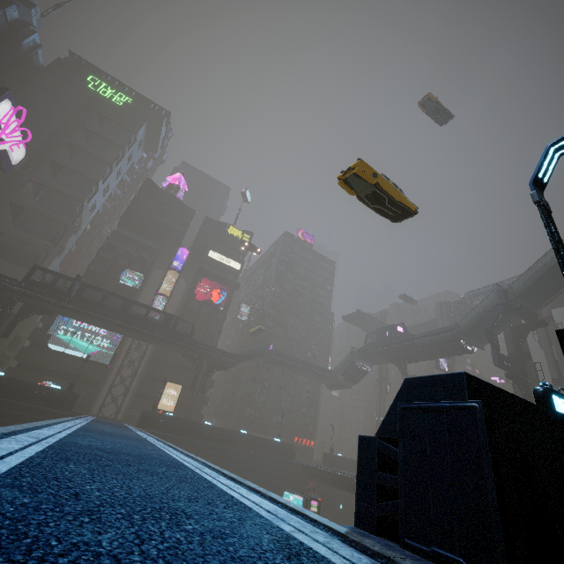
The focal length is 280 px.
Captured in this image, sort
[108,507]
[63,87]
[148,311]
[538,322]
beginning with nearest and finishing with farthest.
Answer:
[108,507] → [538,322] → [148,311] → [63,87]

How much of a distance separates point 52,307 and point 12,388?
10435 mm

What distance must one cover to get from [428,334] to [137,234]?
5486 centimetres

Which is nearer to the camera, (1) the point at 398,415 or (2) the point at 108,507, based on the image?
(2) the point at 108,507

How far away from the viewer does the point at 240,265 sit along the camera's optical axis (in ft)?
209

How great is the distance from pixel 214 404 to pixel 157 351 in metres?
21.0

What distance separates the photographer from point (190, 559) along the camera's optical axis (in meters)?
1.84

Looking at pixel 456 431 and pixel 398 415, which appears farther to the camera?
pixel 398 415

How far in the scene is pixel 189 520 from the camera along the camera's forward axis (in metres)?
2.64

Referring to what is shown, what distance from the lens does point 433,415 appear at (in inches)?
145

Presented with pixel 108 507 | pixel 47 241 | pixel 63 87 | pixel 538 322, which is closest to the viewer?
pixel 108 507

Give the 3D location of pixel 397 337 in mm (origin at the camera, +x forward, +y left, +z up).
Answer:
(43281, -17651, -8589)

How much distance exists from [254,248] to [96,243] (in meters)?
53.7

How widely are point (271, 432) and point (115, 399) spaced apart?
28.4m

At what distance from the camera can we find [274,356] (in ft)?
160

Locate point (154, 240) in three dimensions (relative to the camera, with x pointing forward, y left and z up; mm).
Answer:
(57625, 26021, 8554)

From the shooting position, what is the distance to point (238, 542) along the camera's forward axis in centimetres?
234

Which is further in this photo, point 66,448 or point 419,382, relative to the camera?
point 66,448

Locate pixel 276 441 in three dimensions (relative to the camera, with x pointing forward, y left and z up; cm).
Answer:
(4422, 90, -2508)

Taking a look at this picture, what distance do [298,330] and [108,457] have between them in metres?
60.3

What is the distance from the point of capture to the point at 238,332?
74.1m

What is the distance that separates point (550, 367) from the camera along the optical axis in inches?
1539

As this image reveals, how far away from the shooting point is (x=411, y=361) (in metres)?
42.5
